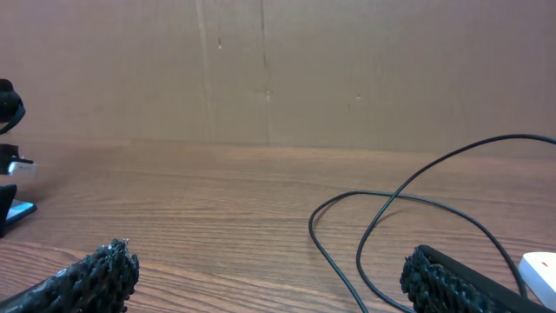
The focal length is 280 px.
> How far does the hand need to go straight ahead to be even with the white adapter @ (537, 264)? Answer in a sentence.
The gripper's remaining advance to be level with the white adapter @ (537, 264) is 0.141 meters.
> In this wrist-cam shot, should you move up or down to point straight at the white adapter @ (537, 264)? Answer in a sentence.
To point straight at the white adapter @ (537, 264), the robot's hand shifts in its camera picture down.
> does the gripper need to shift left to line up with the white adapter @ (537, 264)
no
